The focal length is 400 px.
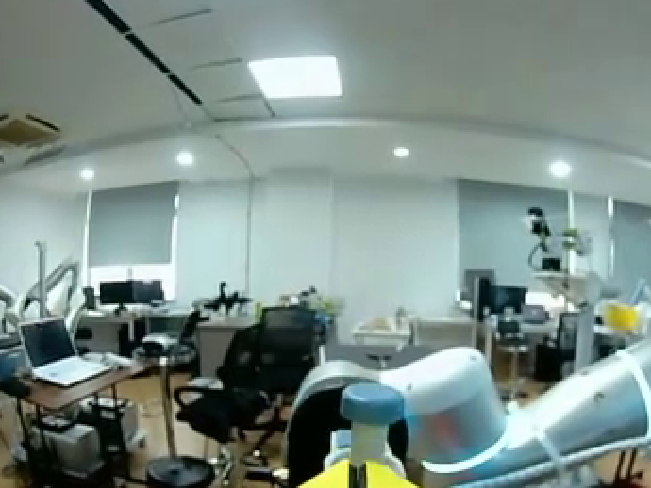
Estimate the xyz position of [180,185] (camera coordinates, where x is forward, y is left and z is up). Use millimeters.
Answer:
(5251, 1989, 859)

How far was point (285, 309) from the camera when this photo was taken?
2970mm

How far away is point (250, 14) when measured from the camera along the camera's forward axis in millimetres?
1941

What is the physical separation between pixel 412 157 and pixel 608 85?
235.5 centimetres

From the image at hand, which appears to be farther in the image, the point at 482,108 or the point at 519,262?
the point at 519,262

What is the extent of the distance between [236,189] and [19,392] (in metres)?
4.158

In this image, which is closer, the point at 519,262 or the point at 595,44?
the point at 595,44

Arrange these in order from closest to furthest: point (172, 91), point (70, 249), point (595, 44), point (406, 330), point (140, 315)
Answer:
point (595, 44) → point (172, 91) → point (406, 330) → point (140, 315) → point (70, 249)

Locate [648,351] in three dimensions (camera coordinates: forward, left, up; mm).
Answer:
(300, -329, -94)

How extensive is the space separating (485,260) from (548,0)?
12.439ft

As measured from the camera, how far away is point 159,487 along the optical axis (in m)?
1.323

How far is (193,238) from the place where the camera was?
5.165m

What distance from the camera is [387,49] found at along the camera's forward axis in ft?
7.618

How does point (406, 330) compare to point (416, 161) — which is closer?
point (406, 330)

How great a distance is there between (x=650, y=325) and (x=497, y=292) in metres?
1.982

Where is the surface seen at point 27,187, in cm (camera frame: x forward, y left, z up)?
(421.1, 392.9, 95.8)

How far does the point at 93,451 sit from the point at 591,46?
375.0cm

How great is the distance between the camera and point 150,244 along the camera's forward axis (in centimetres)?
523.0

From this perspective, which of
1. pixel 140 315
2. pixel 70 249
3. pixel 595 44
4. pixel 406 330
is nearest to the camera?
pixel 595 44

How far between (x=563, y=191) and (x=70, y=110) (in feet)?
19.086

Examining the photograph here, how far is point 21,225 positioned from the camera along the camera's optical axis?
4.111m

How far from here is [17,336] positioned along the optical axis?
2396 mm

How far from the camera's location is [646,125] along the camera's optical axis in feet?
8.173
